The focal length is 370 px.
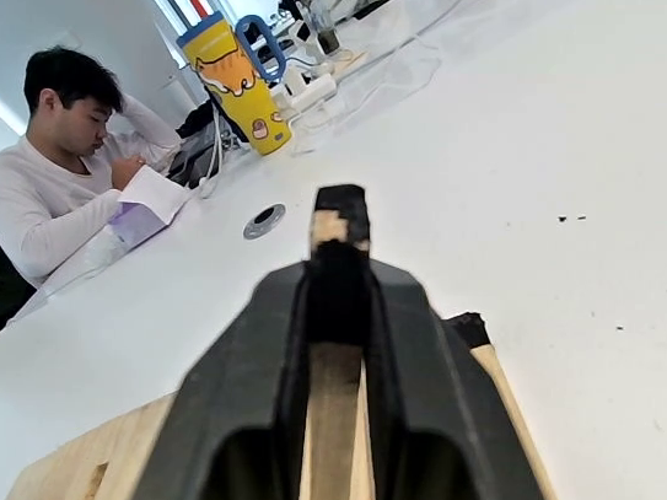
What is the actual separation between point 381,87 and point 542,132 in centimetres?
34.9

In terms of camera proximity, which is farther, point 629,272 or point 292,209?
point 292,209

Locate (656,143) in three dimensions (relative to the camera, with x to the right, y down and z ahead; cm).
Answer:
(18.6, -6.1, 21.8)

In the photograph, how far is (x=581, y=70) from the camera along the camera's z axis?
1.047ft

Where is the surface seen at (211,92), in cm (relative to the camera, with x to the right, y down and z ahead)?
(-19.7, -25.5, 60.9)

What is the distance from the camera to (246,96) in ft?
1.98

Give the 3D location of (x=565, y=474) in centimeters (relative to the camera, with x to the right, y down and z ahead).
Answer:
(8.0, 7.8, 12.9)

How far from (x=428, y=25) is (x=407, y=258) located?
2.147 ft

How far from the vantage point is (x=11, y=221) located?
871mm

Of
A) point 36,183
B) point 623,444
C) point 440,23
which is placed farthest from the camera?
point 36,183

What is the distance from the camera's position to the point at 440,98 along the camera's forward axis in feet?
1.42

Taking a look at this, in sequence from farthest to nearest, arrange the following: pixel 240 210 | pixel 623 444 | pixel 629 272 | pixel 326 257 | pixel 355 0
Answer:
pixel 355 0 > pixel 240 210 > pixel 629 272 > pixel 623 444 > pixel 326 257

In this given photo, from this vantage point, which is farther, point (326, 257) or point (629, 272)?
point (629, 272)

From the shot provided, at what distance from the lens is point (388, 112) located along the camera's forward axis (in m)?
0.49

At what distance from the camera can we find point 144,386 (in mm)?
303

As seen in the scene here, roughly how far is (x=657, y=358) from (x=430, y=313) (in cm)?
12.6

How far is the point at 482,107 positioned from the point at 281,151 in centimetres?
34.5

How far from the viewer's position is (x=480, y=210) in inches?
9.98

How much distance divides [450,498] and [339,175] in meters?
0.39

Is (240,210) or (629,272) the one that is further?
(240,210)

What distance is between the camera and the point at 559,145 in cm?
26.1

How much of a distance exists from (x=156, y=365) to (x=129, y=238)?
0.41 m

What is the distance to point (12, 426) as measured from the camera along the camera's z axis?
0.37 m
